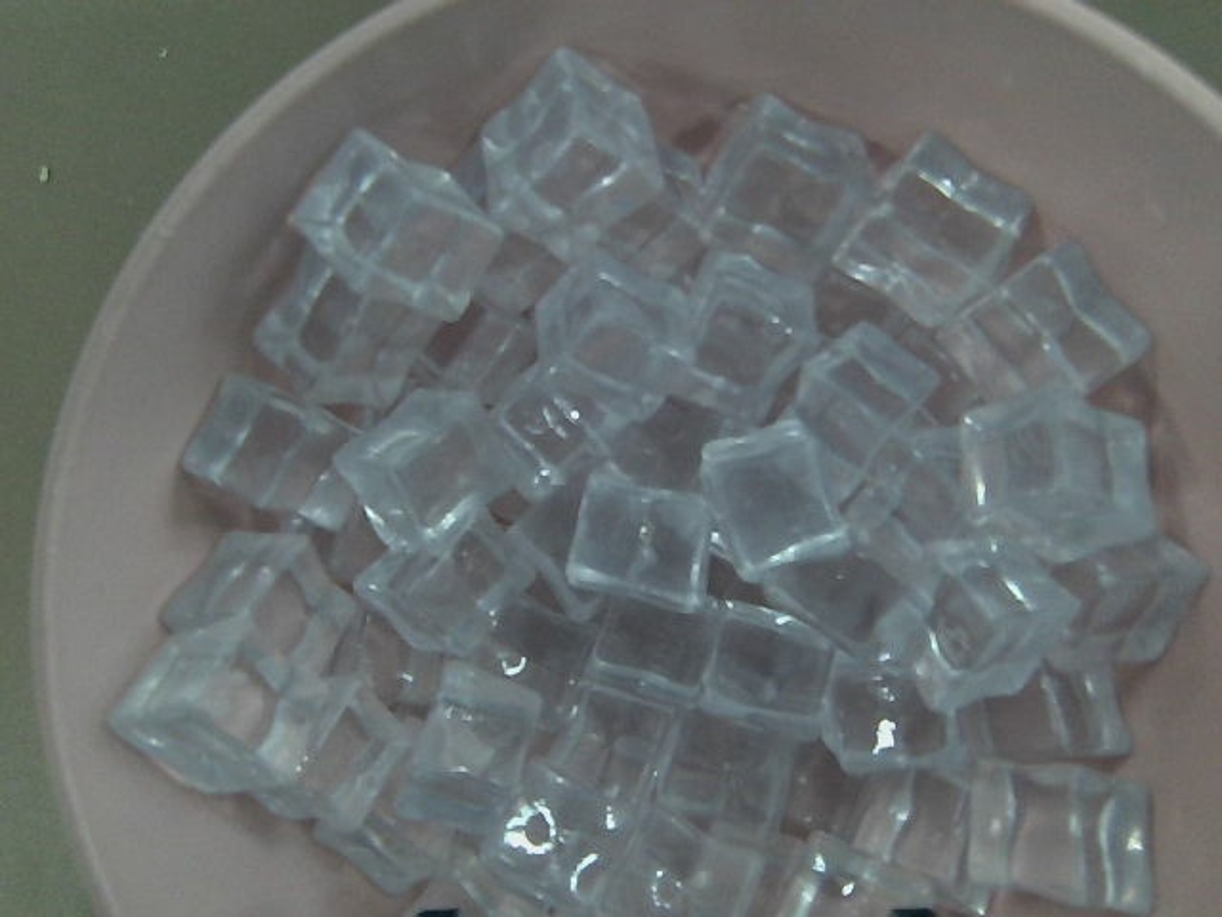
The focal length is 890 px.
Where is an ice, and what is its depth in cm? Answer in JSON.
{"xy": [396, 228], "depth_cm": 15.9}
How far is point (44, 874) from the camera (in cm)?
24.1
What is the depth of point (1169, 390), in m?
0.164
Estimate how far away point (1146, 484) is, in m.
0.156
